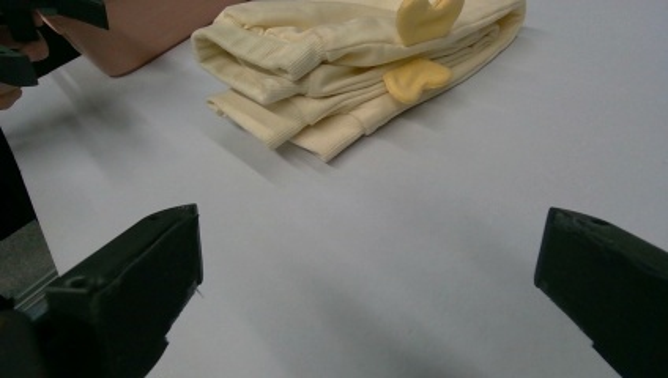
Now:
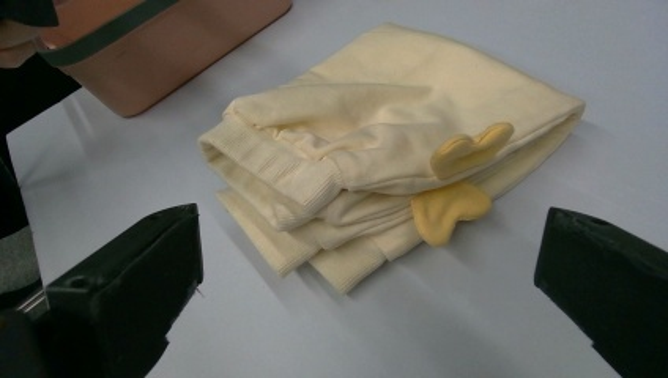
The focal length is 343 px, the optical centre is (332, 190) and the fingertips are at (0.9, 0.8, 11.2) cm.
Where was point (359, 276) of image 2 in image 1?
[341, 143]
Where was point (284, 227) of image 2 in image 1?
[271, 97]
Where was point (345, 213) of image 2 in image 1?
[326, 84]
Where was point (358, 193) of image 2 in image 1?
[336, 66]
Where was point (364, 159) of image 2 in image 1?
[340, 29]
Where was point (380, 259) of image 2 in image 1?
[358, 128]
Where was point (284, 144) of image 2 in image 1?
[269, 36]
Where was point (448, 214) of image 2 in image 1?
[415, 82]
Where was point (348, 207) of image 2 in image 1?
[328, 79]
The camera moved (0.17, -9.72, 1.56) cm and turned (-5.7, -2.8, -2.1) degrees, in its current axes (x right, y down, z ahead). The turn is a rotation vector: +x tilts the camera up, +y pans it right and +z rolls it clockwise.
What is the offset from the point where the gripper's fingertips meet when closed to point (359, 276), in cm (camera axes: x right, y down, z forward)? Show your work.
In image 1: (341, 143)
Lens distortion: small
With the camera's turn undone = (341, 143) rotated by (5.7, 2.8, 2.1) degrees = (361, 108)
Shift in y = 108 - 276 = -168 px
Pixels from centre = 108 - 190 = -82 px
Depth = (focal length * move down - pixels from centre * move ahead) / shift = (343 * (-9.72) - (-82) * 1.56) / (-168) = (-3333.96 - (-127.92)) / (-168) = -3206.04 / (-168) = 19.1 cm
Right of the camera = (x - centre x) * depth / focal length = (359 - 332) * 19.1 / 343 = 1.5 cm
Down from the camera = (y - centre y) * depth / focal length = (276 - 190) * 19.1 / 343 = 4.8 cm
From the fingertips = (right, down, depth) - fingertips = (1.5, 4.8, 19.1) - (0.9, 0.8, 11.2) = (0.6, 4.0, 7.9) cm
Is that point where the fingertips would close? no
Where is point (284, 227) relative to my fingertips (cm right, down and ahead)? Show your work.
In image 1: (271, 97)
Lens distortion: small
With the camera's turn undone = (271, 97) rotated by (5.7, 2.8, 2.1) degrees = (291, 58)
Shift in y = 58 - 227 = -169 px
Pixels from centre = 58 - 190 = -132 px
Depth = (focal length * move down - pixels from centre * move ahead) / shift = (343 * (-9.72) - (-132) * 1.56) / (-169) = (-3333.96 - (-205.92)) / (-169) = -3128.04 / (-169) = 18.5 cm
Right of the camera = (x - centre x) * depth / focal length = (284 - 332) * 18.5 / 343 = -2.6 cm
Down from the camera = (y - centre y) * depth / focal length = (227 - 190) * 18.5 / 343 = 2.0 cm
From the fingertips = (right, down, depth) - fingertips = (-2.6, 2.0, 18.5) - (0.9, 0.8, 11.2) = (-3.5, 1.2, 7.3) cm
Is that point where the fingertips would close? no
